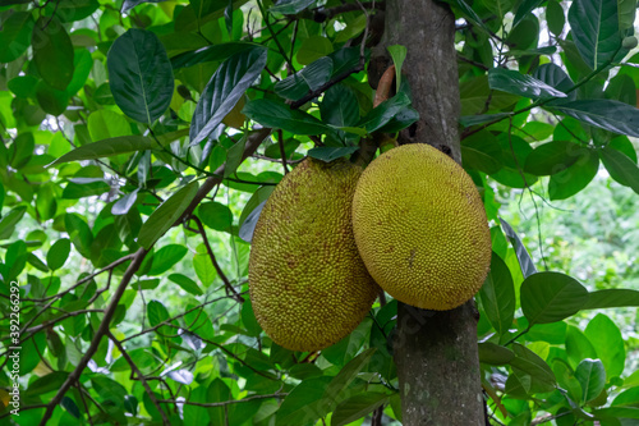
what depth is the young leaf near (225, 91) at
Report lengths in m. ~1.309 m
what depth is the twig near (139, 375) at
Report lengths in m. ~1.841 m
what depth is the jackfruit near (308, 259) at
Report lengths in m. ~1.286 m
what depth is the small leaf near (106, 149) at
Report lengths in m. ~1.288 m
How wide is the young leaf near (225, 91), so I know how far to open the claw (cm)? ~6.7 cm
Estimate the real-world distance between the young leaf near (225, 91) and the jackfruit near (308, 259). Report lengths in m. ~0.276 m
